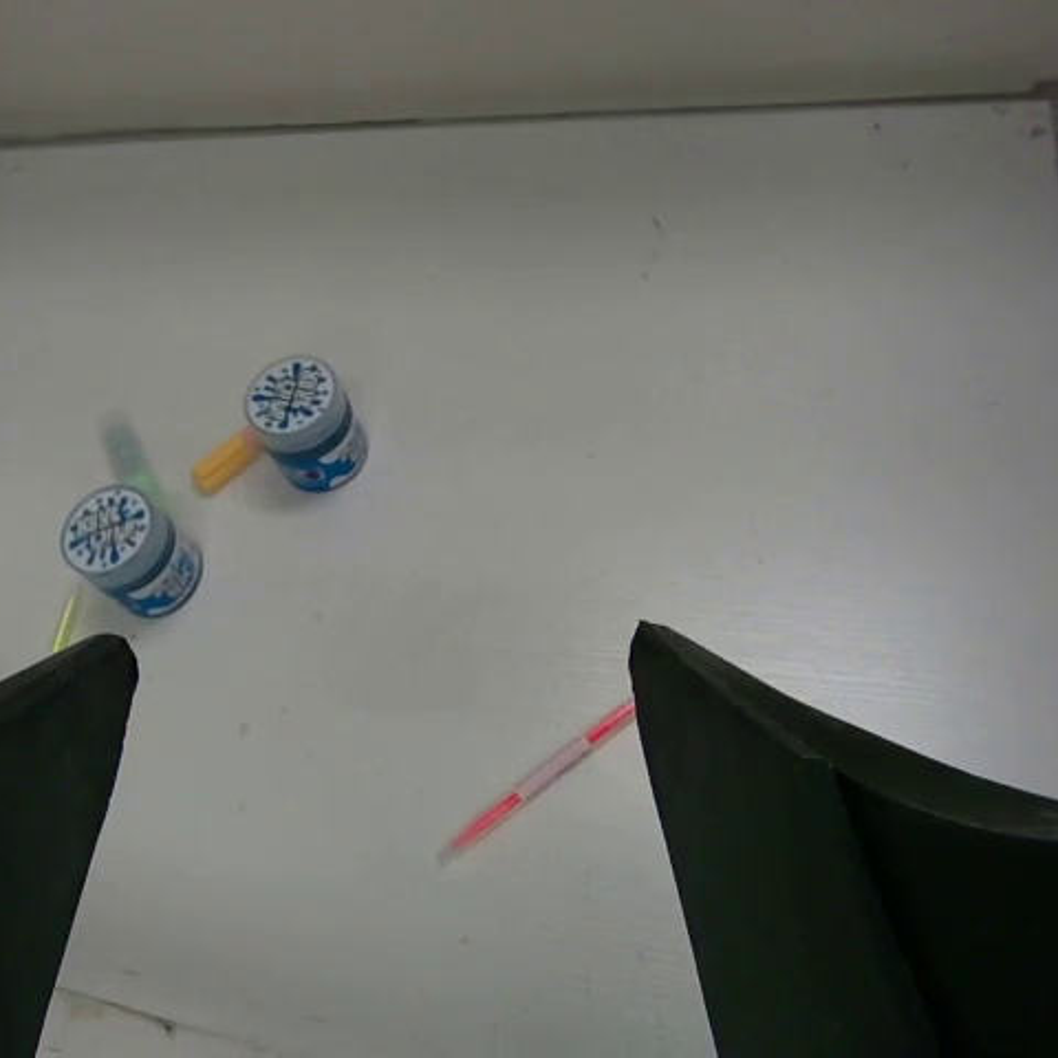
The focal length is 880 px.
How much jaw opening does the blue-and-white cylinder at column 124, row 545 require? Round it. 6 cm
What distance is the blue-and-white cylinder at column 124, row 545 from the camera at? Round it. 53 cm
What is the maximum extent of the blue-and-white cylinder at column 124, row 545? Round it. 9 cm
